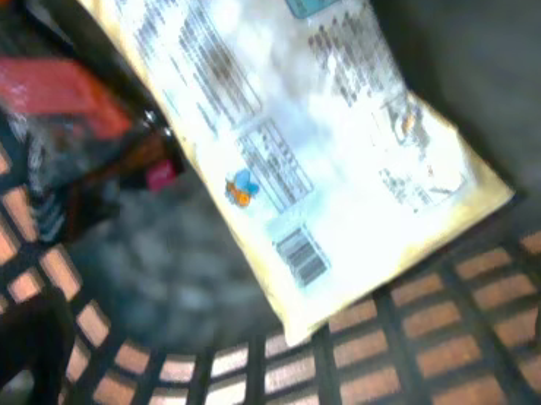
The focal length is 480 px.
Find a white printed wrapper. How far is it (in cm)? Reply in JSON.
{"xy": [347, 179], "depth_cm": 22.0}
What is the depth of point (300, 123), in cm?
21.1
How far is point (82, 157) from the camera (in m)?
0.228
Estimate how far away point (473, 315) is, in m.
0.212
